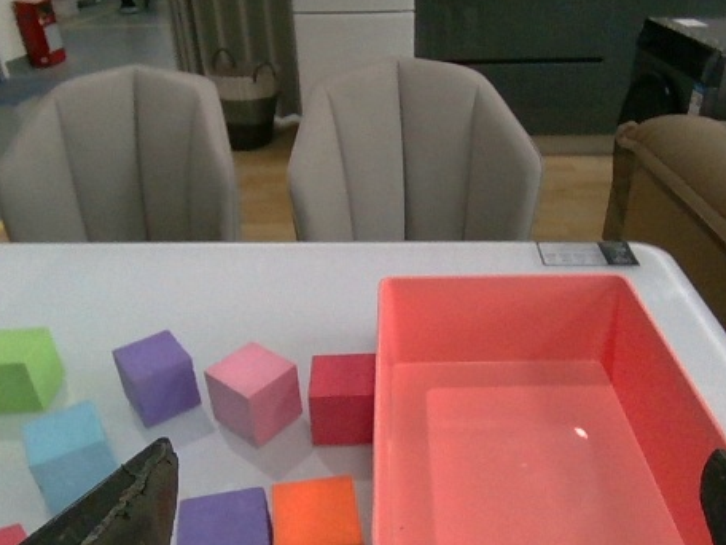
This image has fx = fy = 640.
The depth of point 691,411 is 45.8 centimetres.
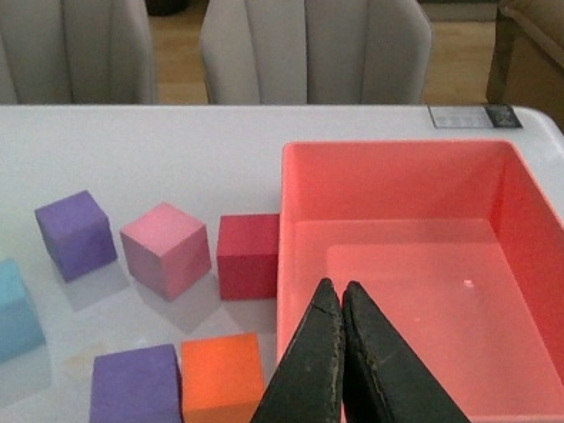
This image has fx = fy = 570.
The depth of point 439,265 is 59.2 centimetres.
